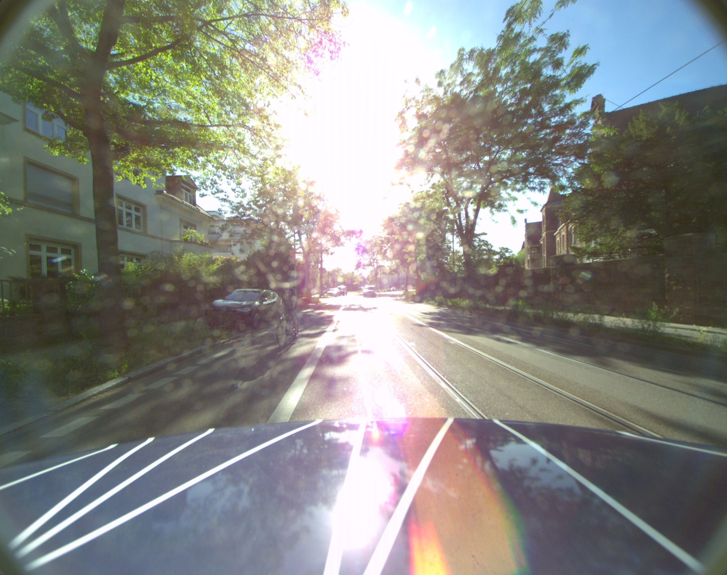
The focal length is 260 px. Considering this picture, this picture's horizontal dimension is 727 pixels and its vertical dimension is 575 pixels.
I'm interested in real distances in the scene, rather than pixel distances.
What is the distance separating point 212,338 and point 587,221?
757 inches

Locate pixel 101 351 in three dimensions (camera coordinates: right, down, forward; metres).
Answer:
(-5.29, 1.23, 5.13)

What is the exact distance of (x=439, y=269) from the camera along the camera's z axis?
66.8 metres

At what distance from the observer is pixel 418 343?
750 cm

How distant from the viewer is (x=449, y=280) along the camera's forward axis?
2738 centimetres

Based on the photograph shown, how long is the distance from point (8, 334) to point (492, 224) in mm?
22813

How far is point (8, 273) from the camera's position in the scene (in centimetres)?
986

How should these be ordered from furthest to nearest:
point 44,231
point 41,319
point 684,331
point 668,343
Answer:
1. point 44,231
2. point 684,331
3. point 41,319
4. point 668,343

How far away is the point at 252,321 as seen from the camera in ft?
32.7

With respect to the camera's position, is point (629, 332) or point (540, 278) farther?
point (540, 278)

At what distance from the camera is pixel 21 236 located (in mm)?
10261

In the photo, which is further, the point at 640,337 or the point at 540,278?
the point at 540,278

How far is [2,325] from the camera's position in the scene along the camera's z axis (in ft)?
19.6

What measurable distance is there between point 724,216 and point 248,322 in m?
21.7

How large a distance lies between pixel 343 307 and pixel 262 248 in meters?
20.3

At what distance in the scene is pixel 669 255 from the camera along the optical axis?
8.25 meters

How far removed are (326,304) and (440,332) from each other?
18.5 meters

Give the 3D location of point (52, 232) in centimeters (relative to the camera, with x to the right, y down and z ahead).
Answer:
(-1385, -258, 1132)

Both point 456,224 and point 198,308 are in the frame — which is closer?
point 198,308

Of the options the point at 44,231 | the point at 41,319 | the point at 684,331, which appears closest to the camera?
the point at 41,319

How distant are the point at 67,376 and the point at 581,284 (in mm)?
16690

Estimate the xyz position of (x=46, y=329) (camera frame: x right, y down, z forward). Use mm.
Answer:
(-8559, 1058, 6862)

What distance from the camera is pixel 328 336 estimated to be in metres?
8.93
